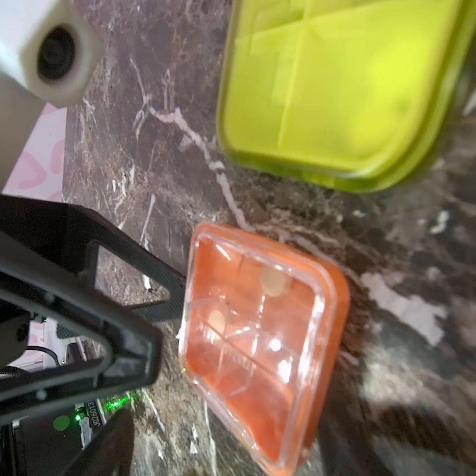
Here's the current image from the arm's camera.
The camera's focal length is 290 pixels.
Compute the left/right, up/down and forward/back components of the move to the lime-lidded pillbox seen at (x=340, y=78), in the hand frame.
Options: right 2.6 cm, up 9.3 cm and forward 1.5 cm | left 2.6 cm, down 9.3 cm and forward 1.5 cm | right 2.6 cm, down 9.3 cm and forward 1.5 cm | left 2.6 cm, up 9.3 cm and forward 1.5 cm
right 2.6 cm, up 9.3 cm and forward 1.5 cm
